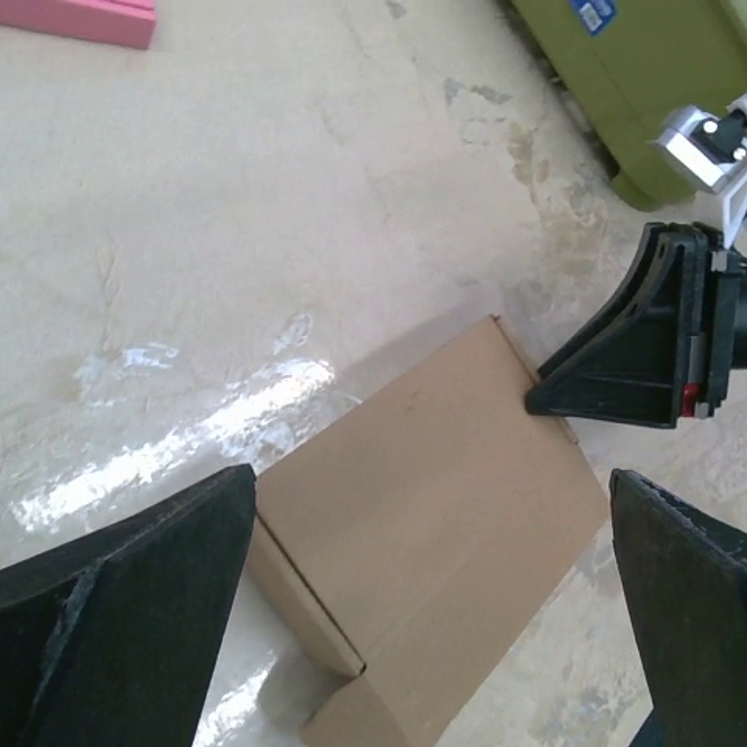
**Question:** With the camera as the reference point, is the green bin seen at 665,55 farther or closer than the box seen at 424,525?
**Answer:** farther

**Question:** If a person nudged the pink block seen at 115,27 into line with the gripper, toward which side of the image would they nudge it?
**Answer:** right

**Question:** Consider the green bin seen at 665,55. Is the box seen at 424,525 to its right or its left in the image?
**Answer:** left

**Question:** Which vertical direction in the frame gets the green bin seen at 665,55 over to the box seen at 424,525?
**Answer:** down

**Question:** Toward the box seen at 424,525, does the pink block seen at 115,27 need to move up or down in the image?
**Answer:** down

